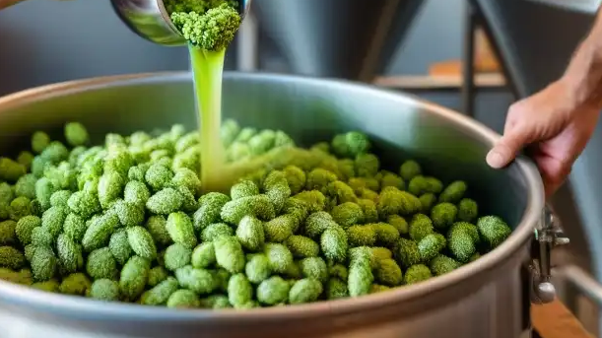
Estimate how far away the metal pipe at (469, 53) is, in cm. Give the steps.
Opposite edges: (470, 4), (467, 116)
Real span ≈ 23.6 cm
Apparent span = √((470 − 467)² + (116 − 4)²) = 112 px
Focal length ≈ 1060 px
Depth = focal length × real span ÷ apparent span = 1060 × 23.6 ÷ 112 = 223.4 cm
